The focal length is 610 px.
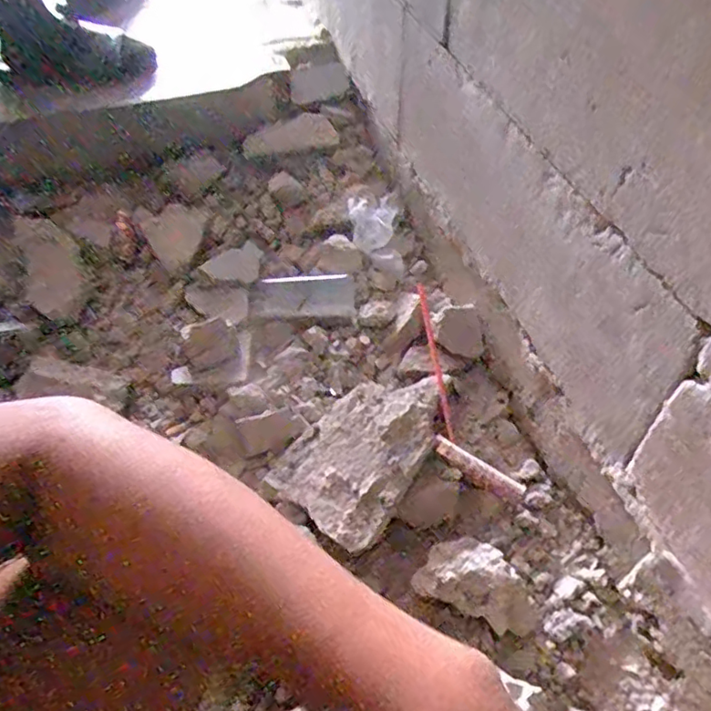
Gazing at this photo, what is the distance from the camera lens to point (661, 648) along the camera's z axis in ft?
1.93

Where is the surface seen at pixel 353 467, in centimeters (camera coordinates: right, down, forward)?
(-0.3, 12.9, 70.6)

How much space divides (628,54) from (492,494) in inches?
18.78

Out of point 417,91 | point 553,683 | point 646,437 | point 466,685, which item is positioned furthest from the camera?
point 417,91

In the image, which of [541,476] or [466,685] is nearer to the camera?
[466,685]

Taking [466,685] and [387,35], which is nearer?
[466,685]

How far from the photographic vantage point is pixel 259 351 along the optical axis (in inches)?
34.59

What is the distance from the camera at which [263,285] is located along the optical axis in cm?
92.0

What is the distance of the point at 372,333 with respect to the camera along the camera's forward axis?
875 mm

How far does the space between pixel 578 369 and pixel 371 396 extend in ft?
0.82

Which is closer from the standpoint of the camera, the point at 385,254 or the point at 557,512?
the point at 557,512

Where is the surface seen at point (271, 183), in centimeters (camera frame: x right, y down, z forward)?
(-14.0, -28.5, 101.4)

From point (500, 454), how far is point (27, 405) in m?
0.60

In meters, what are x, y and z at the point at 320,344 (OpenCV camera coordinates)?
(-0.049, -0.016, 0.863)

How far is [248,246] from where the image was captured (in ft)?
3.31

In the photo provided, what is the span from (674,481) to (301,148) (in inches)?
27.90

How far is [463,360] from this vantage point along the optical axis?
2.698ft

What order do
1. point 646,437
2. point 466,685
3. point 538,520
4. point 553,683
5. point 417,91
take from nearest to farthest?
point 466,685
point 646,437
point 553,683
point 538,520
point 417,91

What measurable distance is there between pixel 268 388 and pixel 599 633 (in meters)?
0.48

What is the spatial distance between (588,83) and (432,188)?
0.43 metres

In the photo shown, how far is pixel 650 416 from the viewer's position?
0.52 meters

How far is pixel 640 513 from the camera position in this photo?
564 millimetres

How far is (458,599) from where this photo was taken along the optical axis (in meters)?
0.64
